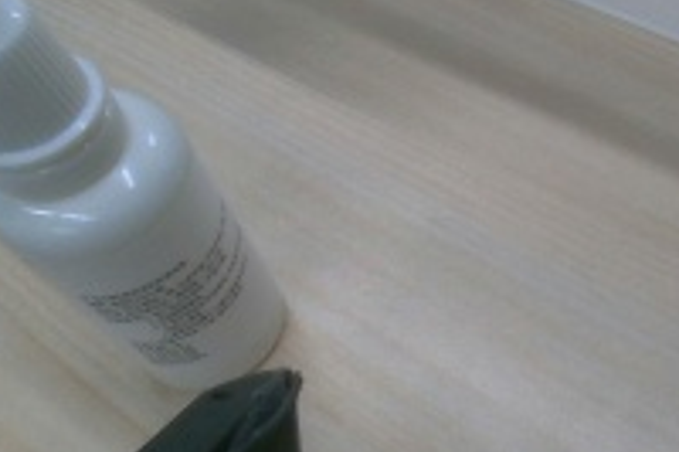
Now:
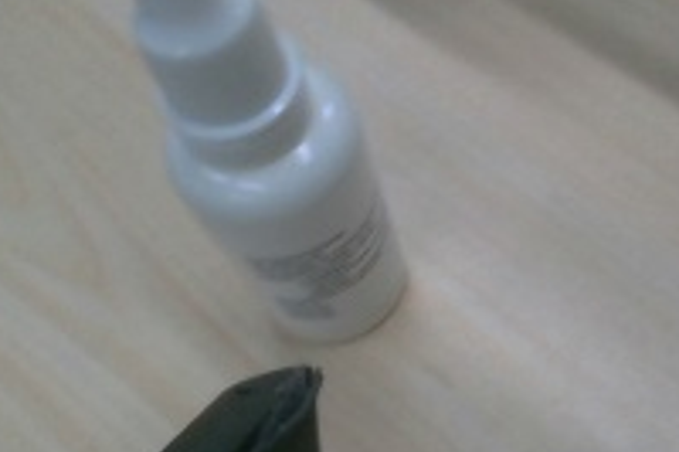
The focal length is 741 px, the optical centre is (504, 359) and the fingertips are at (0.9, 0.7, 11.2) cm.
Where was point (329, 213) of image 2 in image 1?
[165, 239]
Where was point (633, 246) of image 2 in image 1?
[517, 258]
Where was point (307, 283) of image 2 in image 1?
[158, 322]
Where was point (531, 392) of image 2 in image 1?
[421, 417]
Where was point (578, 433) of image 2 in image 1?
out of view
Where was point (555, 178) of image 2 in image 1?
[433, 201]
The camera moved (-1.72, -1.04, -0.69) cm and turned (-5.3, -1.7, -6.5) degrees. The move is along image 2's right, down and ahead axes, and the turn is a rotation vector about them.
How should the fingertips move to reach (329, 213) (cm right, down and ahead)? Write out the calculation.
In image 1: (165, 239)
Lens distortion: small
Without the rotation = (165, 239) rotated by (5.3, 1.7, 6.5) degrees = (204, 132)
Disparity in x = 204 − 329 = -125 px
Pixels from centre = 204 − 504 = -300 px
Depth = (focal length × move right − pixels from centre × move ahead) / disparity = (741 × (-1.72) − (-300) × (-0.69)) / (-125) = (-1274.52 − 207) / (-125) = -1481.52 / (-125) = 11.9 cm
Right of the camera = (x − centre x) × depth / focal length = (329 − 504) × 11.9 / 741 = -2.8 cm
Down from the camera = (y − centre y) × depth / focal length = (213 − 359) × 11.9 / 741 = -2.3 cm
From the fingertips = (right, down, depth) − fingertips = (-2.8, -2.3, 11.9) − (0.9, 0.7, 11.2) = (-3.7, -3.0, 0.7) cm
Is that point where the fingertips would close? no
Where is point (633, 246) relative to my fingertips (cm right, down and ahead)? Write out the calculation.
In image 1: (517, 258)
Lens distortion: small
Without the rotation = (517, 258) rotated by (5.3, 1.7, 6.5) degrees = (555, 191)
Disparity in x = 555 − 633 = -78 px
Pixels from centre = 555 − 504 = 51 px
Depth = (focal length × move right − pixels from centre × move ahead) / disparity = (741 × (-1.72) − 51 × (-0.69)) / (-78) = (-1274.52 − (-35.19)) / (-78) = -1239.33 / (-78) = 15.9 cm
Right of the camera = (x − centre x) × depth / focal length = (633 − 504) × 15.9 / 741 = 2.8 cm
Down from the camera = (y − centre y) × depth / focal length = (246 − 359) × 15.9 / 741 = -2.4 cm
From the fingertips = (right, down, depth) − fingertips = (2.8, -2.4, 15.9) − (0.9, 0.7, 11.2) = (1.9, -3.1, 4.7) cm
Is that point where the fingertips would close? no
